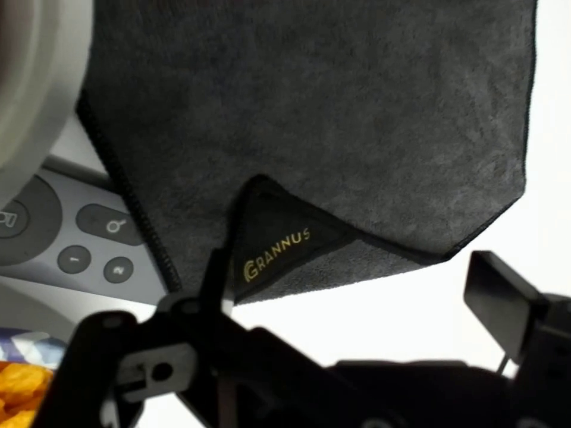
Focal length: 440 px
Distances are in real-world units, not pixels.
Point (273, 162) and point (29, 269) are 121 mm apart.
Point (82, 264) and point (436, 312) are 293 mm apart.
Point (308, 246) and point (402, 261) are 91 mm apart.
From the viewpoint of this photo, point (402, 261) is 312 mm away.
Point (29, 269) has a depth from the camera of 168 mm.
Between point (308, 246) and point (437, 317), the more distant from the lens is point (437, 317).
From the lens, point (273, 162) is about 225 mm away.
